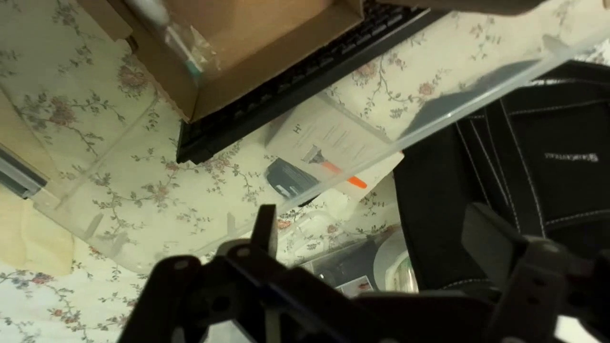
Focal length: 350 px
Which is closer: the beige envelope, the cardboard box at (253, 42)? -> the cardboard box
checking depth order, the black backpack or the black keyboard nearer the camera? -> The black keyboard is nearer.
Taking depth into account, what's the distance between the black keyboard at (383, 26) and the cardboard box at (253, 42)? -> 189 millimeters or so.
